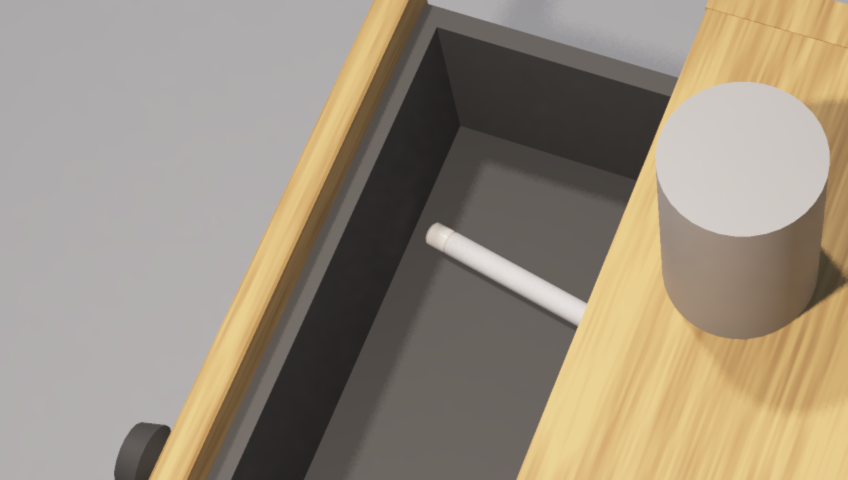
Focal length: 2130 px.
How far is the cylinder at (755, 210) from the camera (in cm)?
61.6
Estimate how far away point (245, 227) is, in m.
1.12
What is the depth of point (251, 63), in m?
1.16
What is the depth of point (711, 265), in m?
0.62
